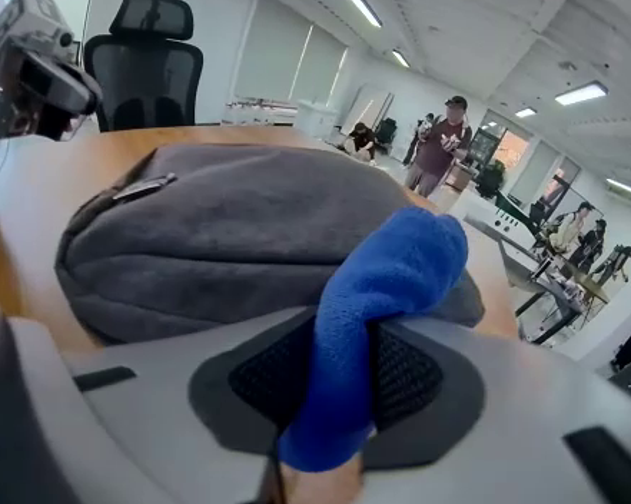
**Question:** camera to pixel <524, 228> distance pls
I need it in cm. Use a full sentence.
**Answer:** The camera's distance to pixel <524, 228> comes out to 273 cm.

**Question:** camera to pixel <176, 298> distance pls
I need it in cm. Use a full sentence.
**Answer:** The camera's distance to pixel <176, 298> comes out to 14 cm.

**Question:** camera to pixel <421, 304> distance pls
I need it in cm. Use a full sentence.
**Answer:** The camera's distance to pixel <421, 304> comes out to 10 cm.

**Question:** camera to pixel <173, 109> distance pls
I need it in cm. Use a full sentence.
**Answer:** The camera's distance to pixel <173, 109> comes out to 75 cm.

